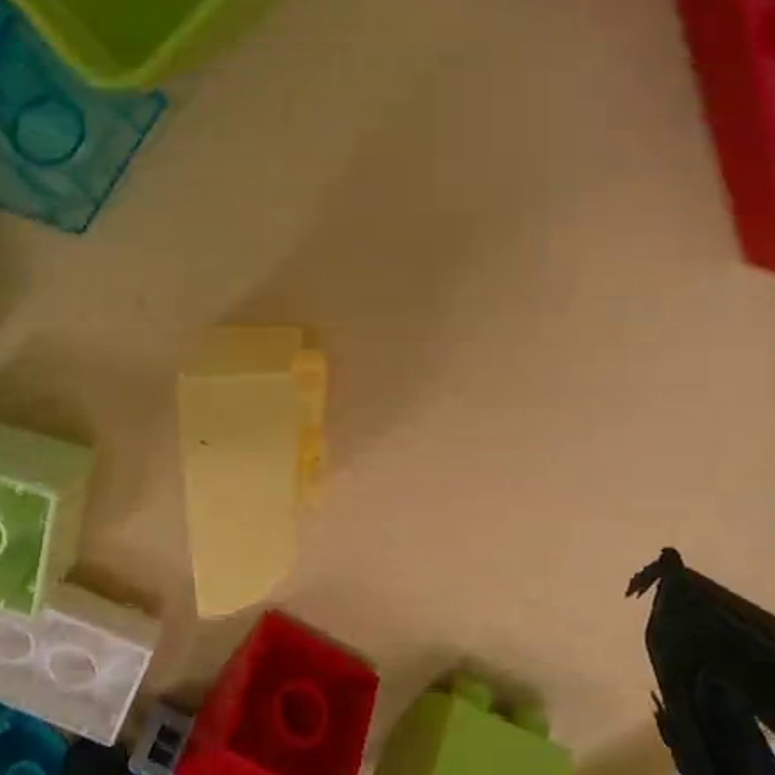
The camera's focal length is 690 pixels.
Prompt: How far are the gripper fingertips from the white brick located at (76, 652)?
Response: 88 millimetres

